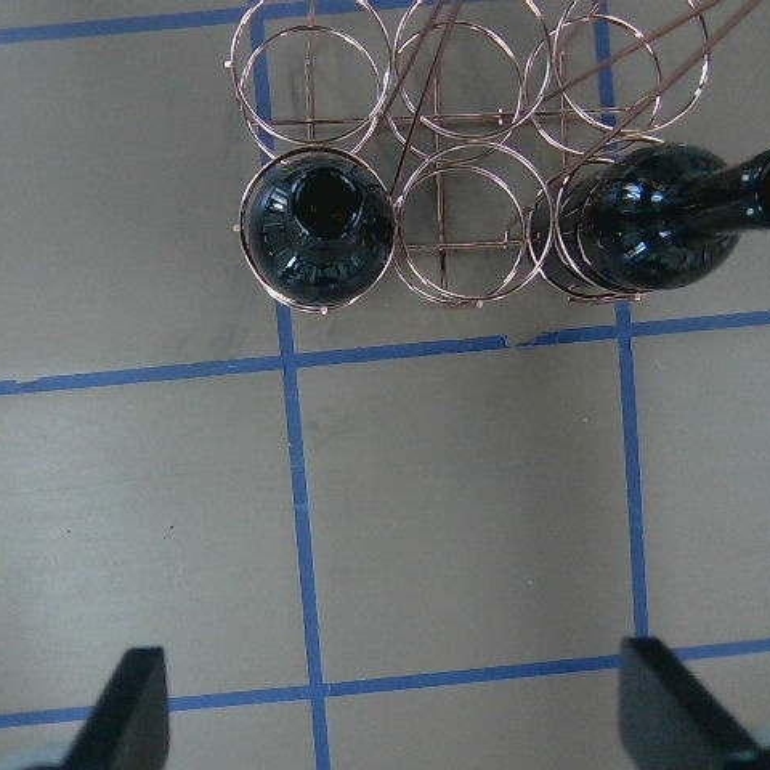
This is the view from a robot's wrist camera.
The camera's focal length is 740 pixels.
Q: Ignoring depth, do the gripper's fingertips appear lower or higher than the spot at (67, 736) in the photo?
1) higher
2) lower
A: 1
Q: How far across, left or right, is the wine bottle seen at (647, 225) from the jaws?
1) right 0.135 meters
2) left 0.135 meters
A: 1
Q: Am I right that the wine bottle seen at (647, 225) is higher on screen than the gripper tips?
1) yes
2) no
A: 1
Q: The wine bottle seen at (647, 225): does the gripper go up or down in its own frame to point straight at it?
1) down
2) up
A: 2
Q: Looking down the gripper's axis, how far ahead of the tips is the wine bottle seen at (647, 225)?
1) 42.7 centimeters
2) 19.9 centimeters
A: 2
